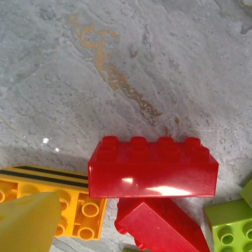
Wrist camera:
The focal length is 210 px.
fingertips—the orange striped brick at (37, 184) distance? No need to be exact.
about 7 cm

